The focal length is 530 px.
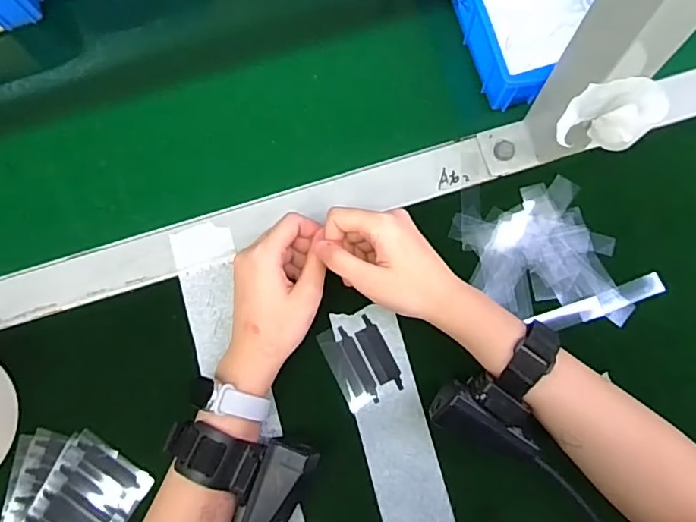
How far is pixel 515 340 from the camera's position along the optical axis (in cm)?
36.1

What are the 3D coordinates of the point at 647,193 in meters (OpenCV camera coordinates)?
(0.247, -0.056, 0.436)

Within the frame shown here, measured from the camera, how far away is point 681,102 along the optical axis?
44.1cm

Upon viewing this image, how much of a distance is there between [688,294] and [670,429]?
0.395ft

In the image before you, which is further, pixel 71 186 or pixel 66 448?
pixel 71 186

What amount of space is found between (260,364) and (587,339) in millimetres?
248

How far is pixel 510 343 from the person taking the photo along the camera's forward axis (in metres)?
0.361

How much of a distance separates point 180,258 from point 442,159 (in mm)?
233

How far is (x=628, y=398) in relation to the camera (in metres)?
0.365

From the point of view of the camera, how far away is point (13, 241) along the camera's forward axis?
0.454 meters

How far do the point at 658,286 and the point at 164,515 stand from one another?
0.398 m

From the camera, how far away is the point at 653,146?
44.3 centimetres

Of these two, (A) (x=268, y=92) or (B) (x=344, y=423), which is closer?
(B) (x=344, y=423)

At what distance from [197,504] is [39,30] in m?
0.455

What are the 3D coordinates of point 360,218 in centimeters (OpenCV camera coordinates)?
(0.9, -3.1, 37.6)

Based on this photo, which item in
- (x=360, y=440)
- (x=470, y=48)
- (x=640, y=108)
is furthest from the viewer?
(x=470, y=48)

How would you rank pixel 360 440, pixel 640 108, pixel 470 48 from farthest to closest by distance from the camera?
pixel 470 48
pixel 360 440
pixel 640 108

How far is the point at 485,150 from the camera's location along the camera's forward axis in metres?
0.441

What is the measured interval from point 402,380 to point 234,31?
1.099 feet

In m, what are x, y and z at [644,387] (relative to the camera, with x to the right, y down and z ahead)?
(0.226, 0.097, 0.404)

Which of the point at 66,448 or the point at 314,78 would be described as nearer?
the point at 66,448

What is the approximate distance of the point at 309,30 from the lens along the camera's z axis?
0.463 m

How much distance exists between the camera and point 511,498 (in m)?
0.395
